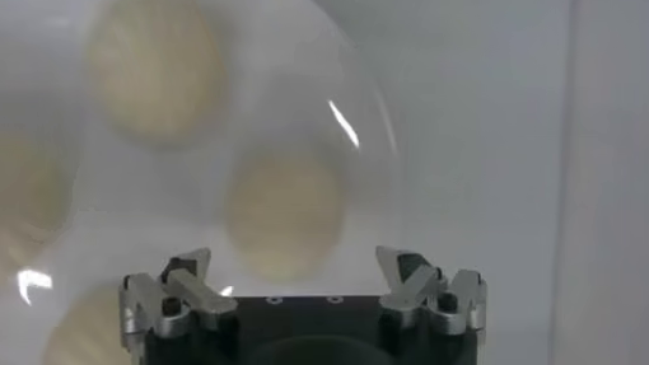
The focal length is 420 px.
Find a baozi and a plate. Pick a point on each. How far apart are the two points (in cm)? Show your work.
Baozi: pixel (284, 211), depth ≈ 27.8 cm
Plate: pixel (362, 110), depth ≈ 27.9 cm
Difference across the image ≈ 8.4 cm
Depth difference = 27.9 - 27.8 = 0.1 cm
Total distance = √(difference across the image² + depth difference²) = √(8.4² + 0.1²) = 8.4 cm
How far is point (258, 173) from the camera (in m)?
0.27
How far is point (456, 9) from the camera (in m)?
0.32
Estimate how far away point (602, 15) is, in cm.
35.6
